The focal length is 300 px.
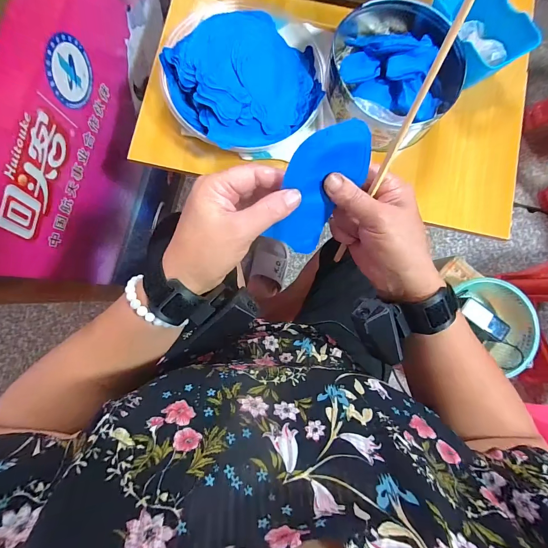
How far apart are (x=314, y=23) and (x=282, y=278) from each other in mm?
590

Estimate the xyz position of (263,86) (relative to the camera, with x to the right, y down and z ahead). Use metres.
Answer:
(-0.015, -0.270, 0.428)

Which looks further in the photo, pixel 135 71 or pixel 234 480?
pixel 135 71

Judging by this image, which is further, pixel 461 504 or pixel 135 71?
pixel 135 71

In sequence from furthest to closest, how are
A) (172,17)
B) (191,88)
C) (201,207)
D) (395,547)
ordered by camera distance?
(172,17) → (191,88) → (201,207) → (395,547)

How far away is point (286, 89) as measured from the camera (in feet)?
1.451

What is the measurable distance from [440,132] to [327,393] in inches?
17.88

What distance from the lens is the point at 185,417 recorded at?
0.205 metres

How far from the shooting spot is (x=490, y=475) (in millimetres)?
220

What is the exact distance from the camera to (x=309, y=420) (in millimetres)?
221

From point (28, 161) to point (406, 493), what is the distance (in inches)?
20.82

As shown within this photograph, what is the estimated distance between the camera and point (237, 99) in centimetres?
41.9

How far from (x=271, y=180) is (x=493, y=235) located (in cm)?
39.8

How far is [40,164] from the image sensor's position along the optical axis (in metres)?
0.414

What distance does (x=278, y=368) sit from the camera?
25.8cm

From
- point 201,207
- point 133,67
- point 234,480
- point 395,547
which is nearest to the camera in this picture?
point 395,547

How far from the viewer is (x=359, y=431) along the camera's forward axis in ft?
0.707

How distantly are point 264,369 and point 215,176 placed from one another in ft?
0.538

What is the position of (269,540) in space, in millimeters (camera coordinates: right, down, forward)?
(-2, 134, 155)

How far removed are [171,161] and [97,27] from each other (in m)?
0.309

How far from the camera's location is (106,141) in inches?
21.52

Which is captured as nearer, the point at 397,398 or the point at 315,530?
the point at 315,530

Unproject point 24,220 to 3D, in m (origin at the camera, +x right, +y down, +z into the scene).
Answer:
(-0.335, -0.073, 0.413)
